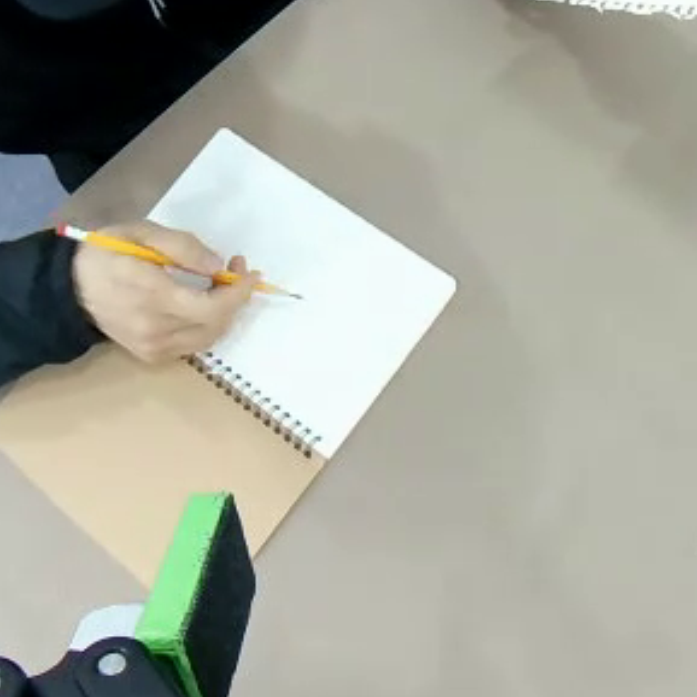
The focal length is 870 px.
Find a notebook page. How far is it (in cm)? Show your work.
Pixel: (321, 355)
Opposite edges: (221, 361), (338, 205)
Apparent span = sqrt((338 - 221)^2 + (361 - 205)^2) = 195 px
Actual span: about 13.2 cm
Depth = focal length * actual span / apparent span = 870 * 13.2 / 195 = 58.9 cm
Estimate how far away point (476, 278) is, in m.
0.57
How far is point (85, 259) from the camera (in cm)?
51.8
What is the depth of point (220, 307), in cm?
51.8
